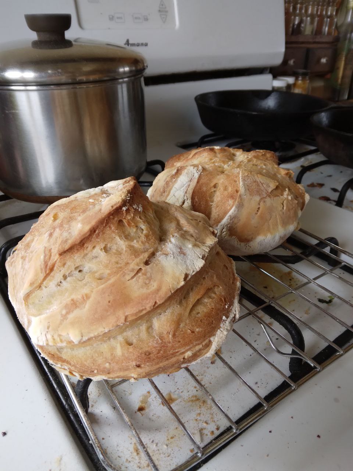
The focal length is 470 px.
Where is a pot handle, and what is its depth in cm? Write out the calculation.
Location: (49, 29)
Opposite edges: (24, 18), (71, 42)
Size in the image = sqrt((71 - 24)^2 + (42 - 18)^2) = 53 px
Actual size ≈ 6.6 cm
Distance = focal length * actual size / size in the image = 470 * 6.6 / 53 = 58.5 cm
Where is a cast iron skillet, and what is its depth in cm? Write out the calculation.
Location: (259, 113)
Opposite edges: (198, 112), (326, 107)
Size in the image = sqrt((326 - 198)^2 + (112 - 107)^2) = 128 px
Actual size ≈ 21.4 cm
Distance = focal length * actual size / size in the image = 470 * 21.4 / 128 = 78.6 cm
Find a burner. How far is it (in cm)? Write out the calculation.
Location: (274, 146)
Opposite edges: (251, 144), (295, 147)
Size in the image = sqrt((295 - 251)^2 + (147 - 144)^2) = 44 px
Actual size ≈ 8.2 cm
Distance = focal length * actual size / size in the image = 470 * 8.2 / 44 = 87.6 cm
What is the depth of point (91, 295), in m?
0.428
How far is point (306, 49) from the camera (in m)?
1.051
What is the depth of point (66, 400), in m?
0.454
